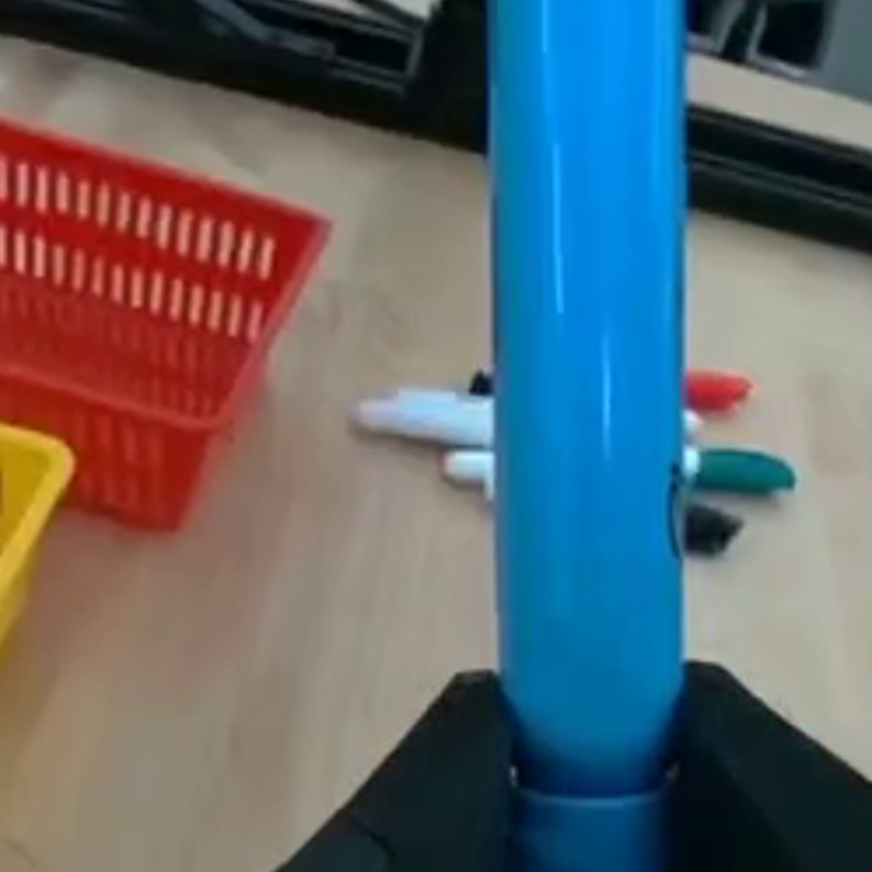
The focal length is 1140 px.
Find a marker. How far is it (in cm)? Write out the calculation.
Pixel: (586, 376)
Edges: (495, 496), (681, 494)
Size in pixels = sqrt((681 - 495)^2 + (496 - 494)^2) = 186 px
Actual size: about 1.5 cm
Distance = focal length * actual size / size in pixels = 1140 * 1.5 / 186 = 9.2 cm
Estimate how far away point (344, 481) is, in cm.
36.7
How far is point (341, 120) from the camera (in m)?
0.530
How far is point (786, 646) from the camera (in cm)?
36.1
